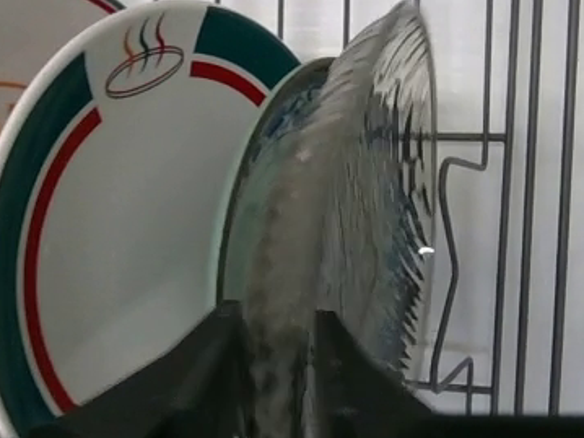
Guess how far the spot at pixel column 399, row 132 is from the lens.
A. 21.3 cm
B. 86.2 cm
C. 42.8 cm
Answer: A
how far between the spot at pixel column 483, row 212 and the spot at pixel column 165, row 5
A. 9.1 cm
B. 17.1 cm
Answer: B
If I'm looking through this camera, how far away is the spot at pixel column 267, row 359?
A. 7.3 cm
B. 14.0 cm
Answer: B
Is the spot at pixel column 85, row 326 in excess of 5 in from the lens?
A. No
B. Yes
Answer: B
